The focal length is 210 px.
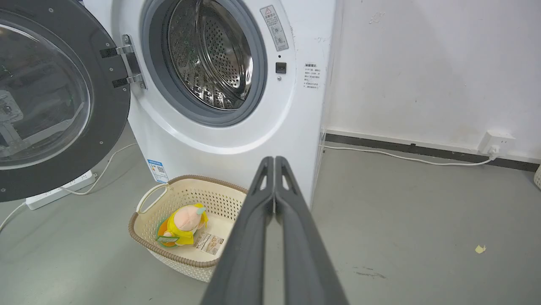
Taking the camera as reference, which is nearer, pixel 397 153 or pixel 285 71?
pixel 285 71

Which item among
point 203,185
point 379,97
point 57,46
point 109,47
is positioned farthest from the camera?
point 379,97

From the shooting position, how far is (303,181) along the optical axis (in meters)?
0.56

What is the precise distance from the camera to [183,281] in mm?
536

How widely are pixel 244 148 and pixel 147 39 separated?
36.1 cm

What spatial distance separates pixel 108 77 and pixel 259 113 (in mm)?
384

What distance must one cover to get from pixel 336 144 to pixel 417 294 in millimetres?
678

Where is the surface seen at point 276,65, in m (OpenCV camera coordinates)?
(0.015, -0.175, 0.432)

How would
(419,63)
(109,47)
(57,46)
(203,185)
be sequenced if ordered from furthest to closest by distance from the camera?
(419,63) > (203,185) > (109,47) > (57,46)

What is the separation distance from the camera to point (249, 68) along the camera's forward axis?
2.692 ft

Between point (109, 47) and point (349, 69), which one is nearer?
point (109, 47)

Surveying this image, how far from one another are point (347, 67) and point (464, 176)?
66.0cm

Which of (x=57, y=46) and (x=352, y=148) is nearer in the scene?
(x=57, y=46)

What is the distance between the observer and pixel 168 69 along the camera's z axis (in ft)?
1.92

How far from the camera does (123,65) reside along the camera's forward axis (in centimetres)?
52.5

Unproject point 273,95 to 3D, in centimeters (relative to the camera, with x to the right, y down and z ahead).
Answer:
(1.0, -12.3, 47.1)

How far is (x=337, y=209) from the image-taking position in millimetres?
722

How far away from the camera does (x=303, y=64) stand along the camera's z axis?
15.59 inches

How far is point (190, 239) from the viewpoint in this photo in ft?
1.83

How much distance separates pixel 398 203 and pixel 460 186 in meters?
0.29

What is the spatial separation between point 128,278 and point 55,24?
62.2 cm

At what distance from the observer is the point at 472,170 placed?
85.1 cm

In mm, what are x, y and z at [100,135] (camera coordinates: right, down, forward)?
(-440, -35, 532)
